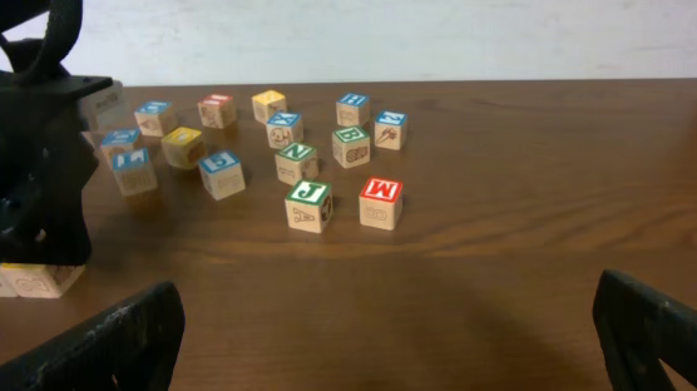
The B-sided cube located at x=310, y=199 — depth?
32.7 cm.
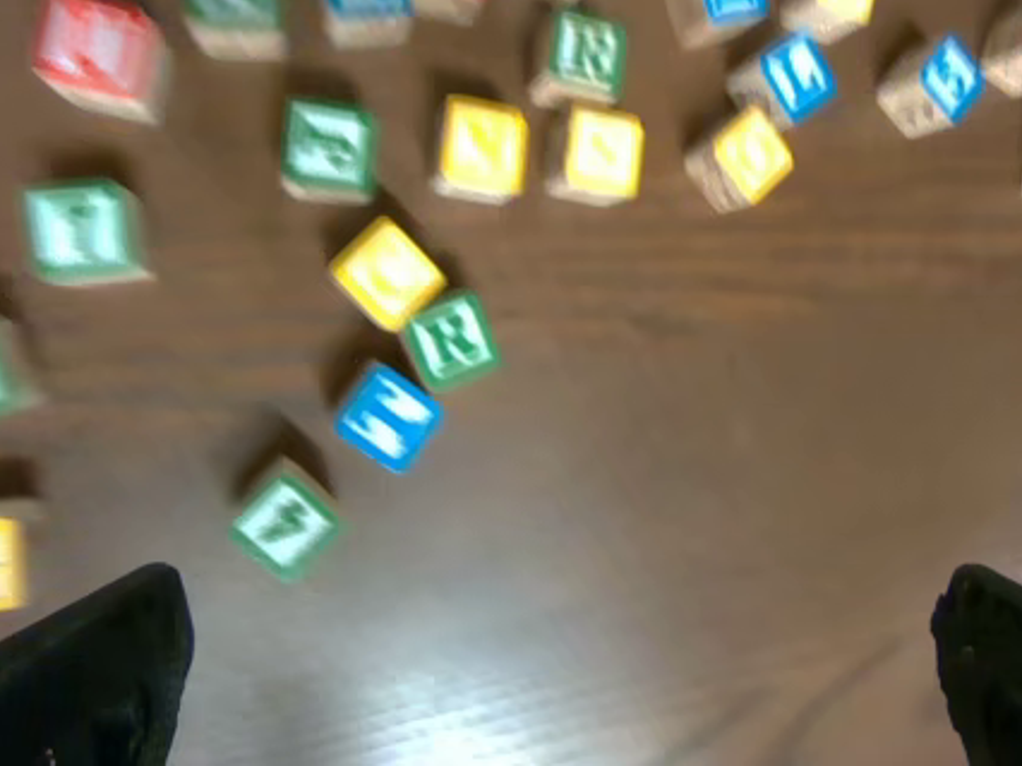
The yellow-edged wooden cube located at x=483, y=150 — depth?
30.0 cm.
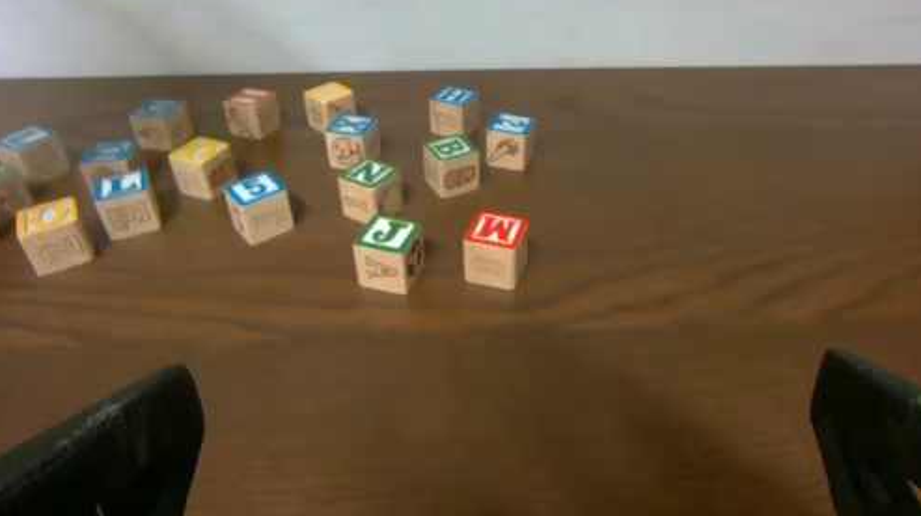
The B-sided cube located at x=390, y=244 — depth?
32.7 cm.
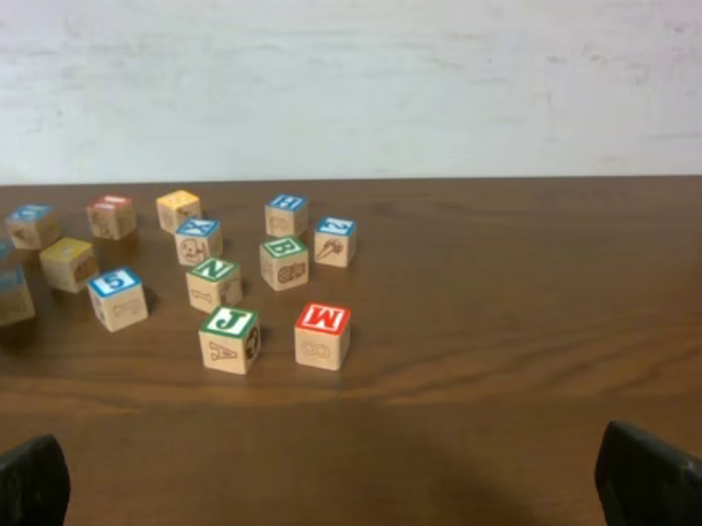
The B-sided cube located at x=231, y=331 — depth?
32.7 cm.
